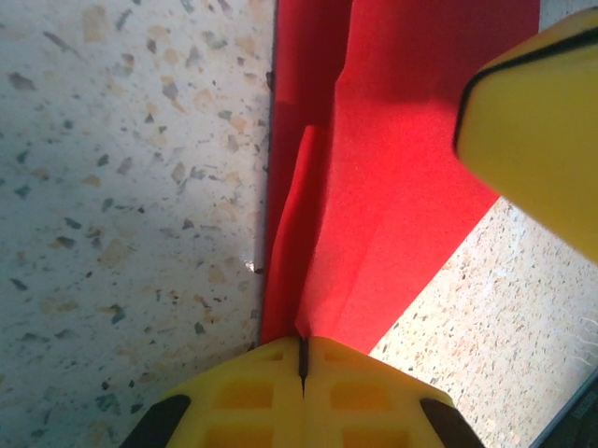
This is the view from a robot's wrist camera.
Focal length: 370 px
Along the approach axis, how far is the red paper located at [402, 168] ahead of the jaws?
1.2 inches
In which direction and by how much should the end effector translate sideways to align with the red paper located at [402, 168]?
1.1 inches right
How far should the fingers shift up or down, in the wrist frame, to be in line with the red paper located at [402, 168]?
1.6 inches up
